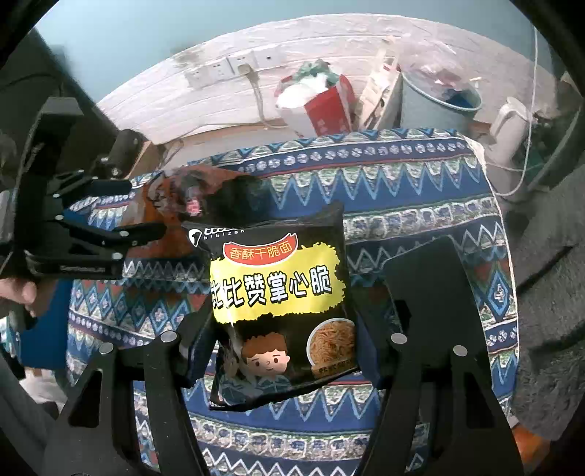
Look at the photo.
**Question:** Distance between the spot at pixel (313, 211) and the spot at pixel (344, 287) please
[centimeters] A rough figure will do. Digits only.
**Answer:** 13

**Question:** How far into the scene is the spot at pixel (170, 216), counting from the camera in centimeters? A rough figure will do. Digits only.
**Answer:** 19

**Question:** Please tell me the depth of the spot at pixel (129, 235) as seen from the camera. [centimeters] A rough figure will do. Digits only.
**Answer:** 16

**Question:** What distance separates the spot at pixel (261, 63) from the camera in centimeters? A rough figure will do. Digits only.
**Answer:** 54

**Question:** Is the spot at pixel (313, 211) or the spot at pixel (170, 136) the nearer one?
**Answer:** spot at pixel (313, 211)

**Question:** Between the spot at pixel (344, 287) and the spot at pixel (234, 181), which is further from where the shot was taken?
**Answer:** spot at pixel (234, 181)

